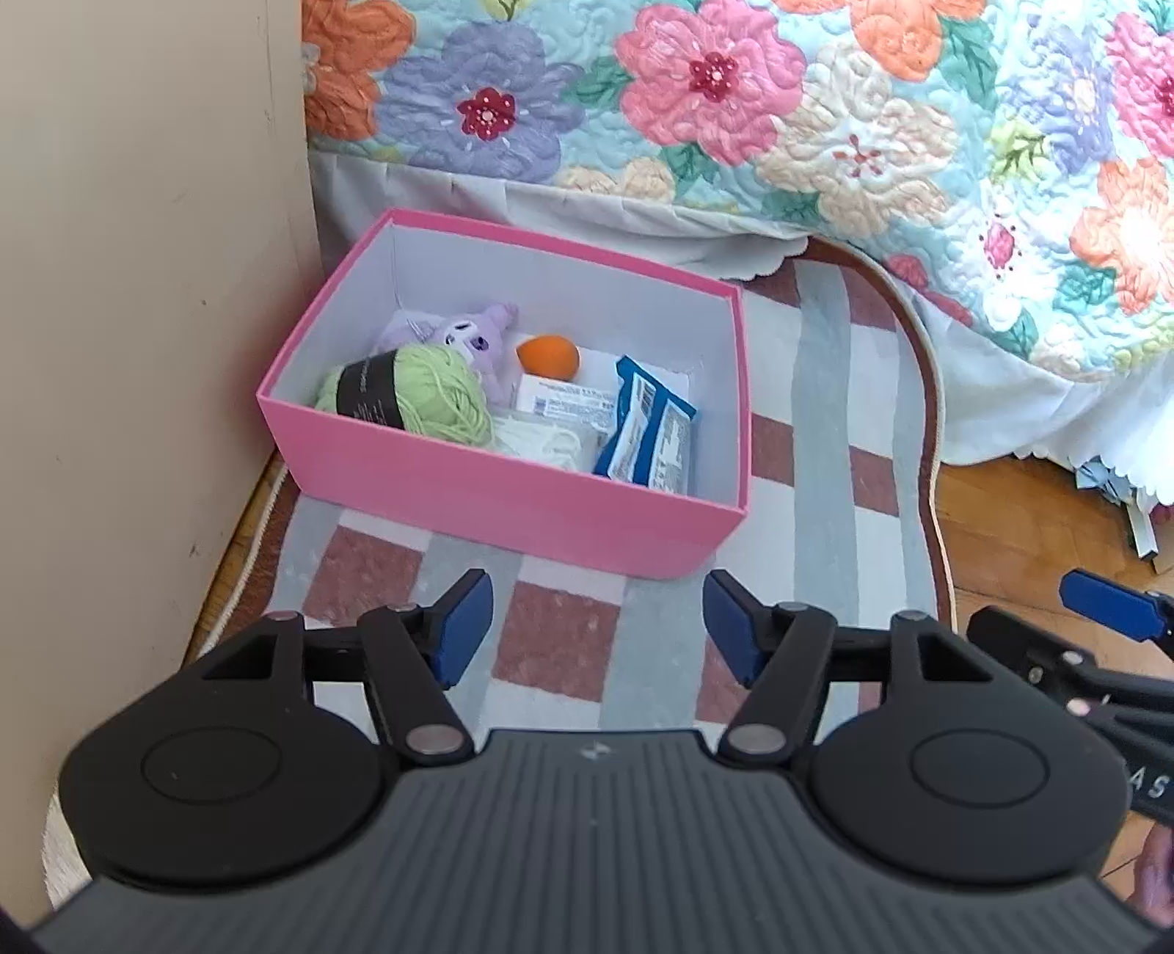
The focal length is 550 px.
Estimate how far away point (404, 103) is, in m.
0.326
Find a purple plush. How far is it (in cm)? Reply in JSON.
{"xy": [475, 332], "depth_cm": 41.1}
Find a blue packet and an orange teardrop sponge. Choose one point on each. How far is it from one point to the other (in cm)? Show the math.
Blue packet: pixel (646, 452), depth ≈ 38.6 cm
Orange teardrop sponge: pixel (548, 356), depth ≈ 42.3 cm
Difference across the image ≈ 10.4 cm
Depth difference = 42.3 − 38.6 = 3.7 cm
Total distance = √(difference across the image² + depth difference²) = √(10.4² + 3.7²) = 11.0 cm
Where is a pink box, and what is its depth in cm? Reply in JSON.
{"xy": [662, 316], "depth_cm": 43.5}
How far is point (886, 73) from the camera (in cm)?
27.4
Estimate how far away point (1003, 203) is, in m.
0.331
